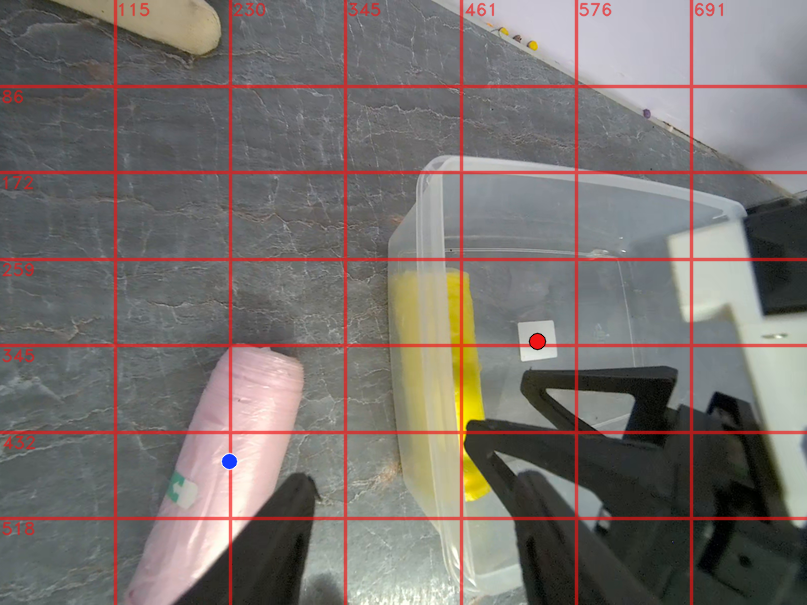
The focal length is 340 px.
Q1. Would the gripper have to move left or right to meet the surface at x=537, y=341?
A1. right

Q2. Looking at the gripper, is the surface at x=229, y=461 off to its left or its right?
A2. left

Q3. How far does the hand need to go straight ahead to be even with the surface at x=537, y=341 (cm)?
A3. 18.4

